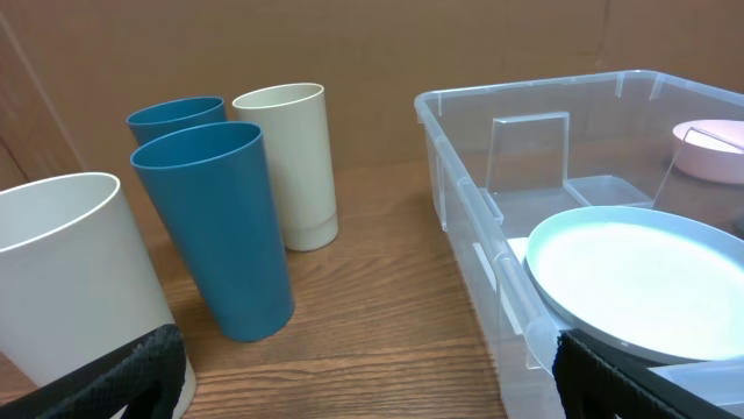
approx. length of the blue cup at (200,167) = 18cm
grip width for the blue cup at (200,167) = 7cm
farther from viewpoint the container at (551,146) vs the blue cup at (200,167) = the container
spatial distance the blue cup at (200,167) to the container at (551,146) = 39cm
